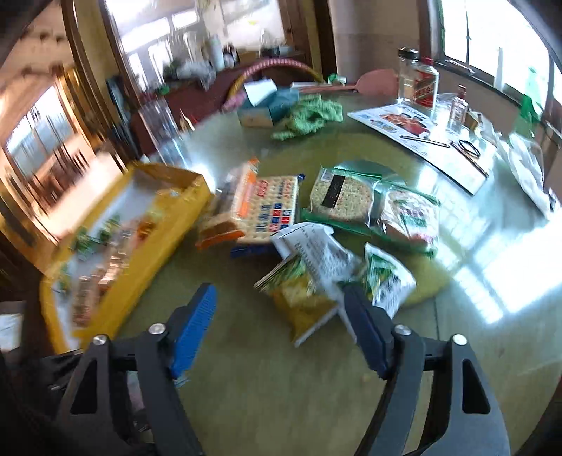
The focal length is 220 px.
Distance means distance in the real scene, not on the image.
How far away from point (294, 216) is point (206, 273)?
0.417ft

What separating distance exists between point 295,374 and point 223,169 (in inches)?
12.38

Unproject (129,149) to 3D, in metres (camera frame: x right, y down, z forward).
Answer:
(-0.917, -0.505, 1.025)

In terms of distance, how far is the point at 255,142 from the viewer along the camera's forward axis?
14.94 inches

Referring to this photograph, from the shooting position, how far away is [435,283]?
17.8 centimetres

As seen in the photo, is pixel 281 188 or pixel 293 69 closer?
pixel 281 188

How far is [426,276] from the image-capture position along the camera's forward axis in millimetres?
184

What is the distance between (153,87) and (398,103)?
131.7cm

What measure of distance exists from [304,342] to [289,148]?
295mm

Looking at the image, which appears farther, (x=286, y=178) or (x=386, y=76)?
(x=386, y=76)

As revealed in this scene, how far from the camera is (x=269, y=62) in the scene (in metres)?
1.061

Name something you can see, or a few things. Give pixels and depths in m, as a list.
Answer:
- yellow-green packet [299,298]: 0.156 m
- blue-and-red cracker pack [270,210]: 0.231 m
- green cloth [309,116]: 0.363 m
- white printed packet [313,246]: 0.188 m

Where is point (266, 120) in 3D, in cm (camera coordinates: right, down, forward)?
(-2.4, -22.3, 39.3)

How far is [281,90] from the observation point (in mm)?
415

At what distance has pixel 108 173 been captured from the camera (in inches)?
91.10

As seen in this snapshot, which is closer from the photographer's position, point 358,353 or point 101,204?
point 358,353

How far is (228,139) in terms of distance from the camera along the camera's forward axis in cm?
41.0

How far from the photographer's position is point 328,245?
0.187m
